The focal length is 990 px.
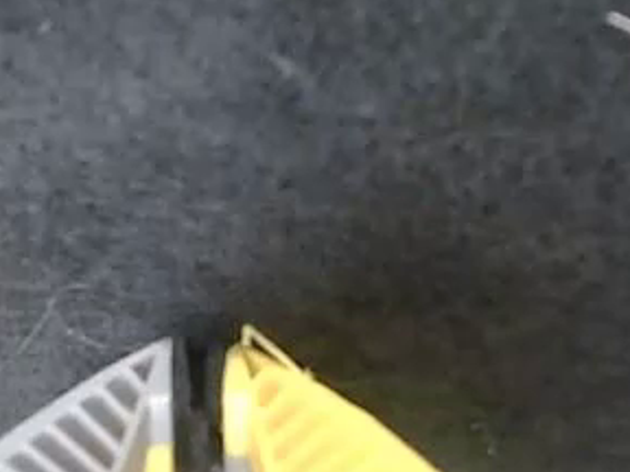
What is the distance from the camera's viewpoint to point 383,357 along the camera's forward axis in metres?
0.102

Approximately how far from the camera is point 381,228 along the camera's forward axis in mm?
90

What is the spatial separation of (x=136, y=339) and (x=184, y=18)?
1.62 inches

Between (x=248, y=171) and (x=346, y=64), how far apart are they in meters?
0.015

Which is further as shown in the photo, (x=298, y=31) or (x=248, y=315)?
(x=248, y=315)

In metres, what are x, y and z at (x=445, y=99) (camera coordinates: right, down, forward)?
(0.010, -0.011, 0.080)

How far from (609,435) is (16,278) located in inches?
2.49

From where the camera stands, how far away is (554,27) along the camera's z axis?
0.074 metres

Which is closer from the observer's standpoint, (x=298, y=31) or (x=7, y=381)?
(x=298, y=31)

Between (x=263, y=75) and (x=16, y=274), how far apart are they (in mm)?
38

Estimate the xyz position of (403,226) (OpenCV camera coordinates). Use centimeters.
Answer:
(0.8, -0.1, 9.0)

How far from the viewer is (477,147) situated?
0.083 meters

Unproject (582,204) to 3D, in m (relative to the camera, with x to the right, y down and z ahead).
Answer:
(0.022, -0.003, 0.085)

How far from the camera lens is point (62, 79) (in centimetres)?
8.3

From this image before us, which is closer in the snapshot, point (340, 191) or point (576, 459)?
point (340, 191)

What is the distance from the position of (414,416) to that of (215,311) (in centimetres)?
2.5

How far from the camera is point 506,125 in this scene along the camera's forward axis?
0.081 m

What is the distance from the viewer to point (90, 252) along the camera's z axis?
0.320 feet

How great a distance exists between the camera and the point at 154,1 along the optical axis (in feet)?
0.252

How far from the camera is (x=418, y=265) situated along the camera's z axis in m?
0.093

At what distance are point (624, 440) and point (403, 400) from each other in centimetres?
2.3
